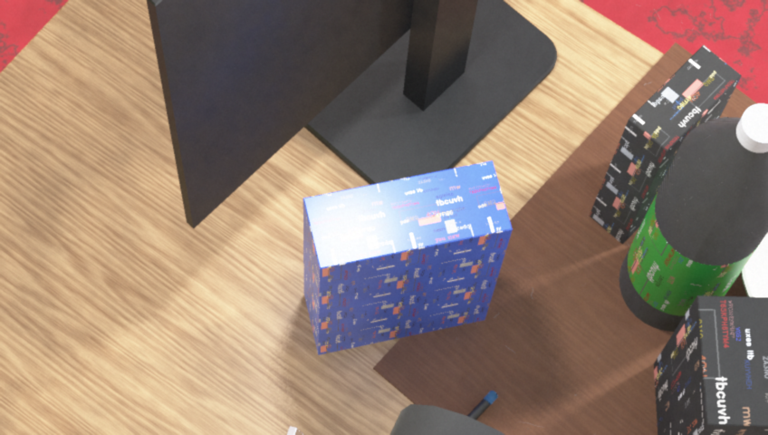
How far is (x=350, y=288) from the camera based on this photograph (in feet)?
3.985

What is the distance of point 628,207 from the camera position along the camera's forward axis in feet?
4.389

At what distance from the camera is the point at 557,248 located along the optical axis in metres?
1.393

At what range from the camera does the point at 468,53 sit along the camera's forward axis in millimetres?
1457

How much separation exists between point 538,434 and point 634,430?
80 mm

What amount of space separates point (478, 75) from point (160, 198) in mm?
305

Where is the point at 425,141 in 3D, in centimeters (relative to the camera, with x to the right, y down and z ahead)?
(3.6, -6.7, 142.0)

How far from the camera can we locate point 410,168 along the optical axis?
1.409 metres

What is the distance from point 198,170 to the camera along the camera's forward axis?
1179 millimetres

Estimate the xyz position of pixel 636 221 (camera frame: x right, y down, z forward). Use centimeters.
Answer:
(21.4, 0.3, 136.2)

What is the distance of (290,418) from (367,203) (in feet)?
0.778

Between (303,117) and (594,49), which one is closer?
(303,117)

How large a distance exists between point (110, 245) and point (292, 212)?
158 mm

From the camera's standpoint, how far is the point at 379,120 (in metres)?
1.426

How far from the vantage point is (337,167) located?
1.418 metres

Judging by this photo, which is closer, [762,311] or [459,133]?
[762,311]

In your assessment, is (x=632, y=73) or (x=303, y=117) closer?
(x=303, y=117)
